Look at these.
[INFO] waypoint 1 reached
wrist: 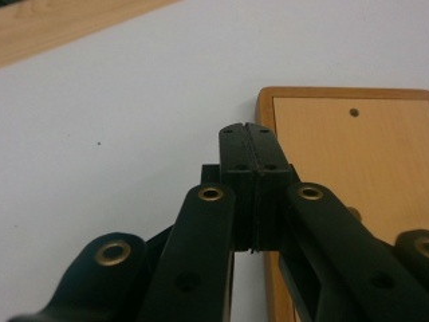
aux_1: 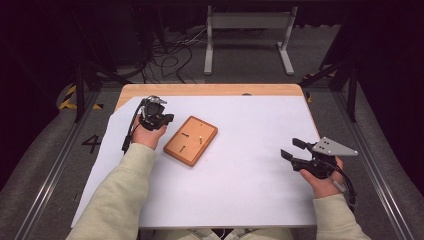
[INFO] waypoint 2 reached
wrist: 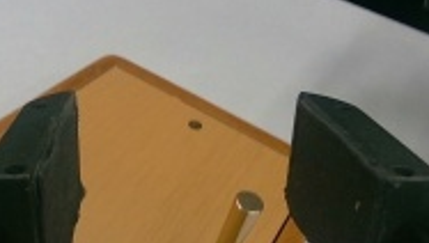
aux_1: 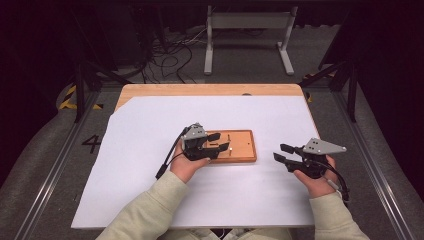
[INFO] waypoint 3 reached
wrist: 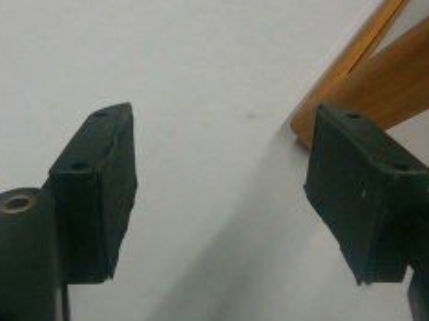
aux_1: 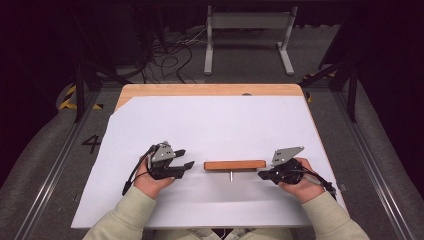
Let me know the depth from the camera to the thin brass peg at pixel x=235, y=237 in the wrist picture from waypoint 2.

Approx. 5.6 in.

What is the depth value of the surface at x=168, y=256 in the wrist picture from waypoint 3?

Approx. 5.4 in.

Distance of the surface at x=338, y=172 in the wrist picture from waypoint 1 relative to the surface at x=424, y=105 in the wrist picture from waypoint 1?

Approx. 3.3 in.

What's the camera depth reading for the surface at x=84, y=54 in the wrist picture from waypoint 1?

Approx. 9.1 in.

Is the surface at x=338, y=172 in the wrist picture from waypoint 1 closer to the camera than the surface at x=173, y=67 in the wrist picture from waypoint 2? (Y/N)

Y.

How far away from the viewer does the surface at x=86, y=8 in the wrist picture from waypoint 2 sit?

Approx. 12.6 in.

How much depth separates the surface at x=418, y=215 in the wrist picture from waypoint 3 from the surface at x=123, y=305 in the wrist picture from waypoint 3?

Approx. 1.9 in.

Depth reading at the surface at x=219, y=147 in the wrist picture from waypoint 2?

Approx. 8.6 in.

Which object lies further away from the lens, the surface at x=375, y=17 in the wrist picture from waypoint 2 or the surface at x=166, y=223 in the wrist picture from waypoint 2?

The surface at x=375, y=17 in the wrist picture from waypoint 2.

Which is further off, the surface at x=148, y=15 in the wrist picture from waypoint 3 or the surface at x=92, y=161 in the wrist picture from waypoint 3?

The surface at x=148, y=15 in the wrist picture from waypoint 3.

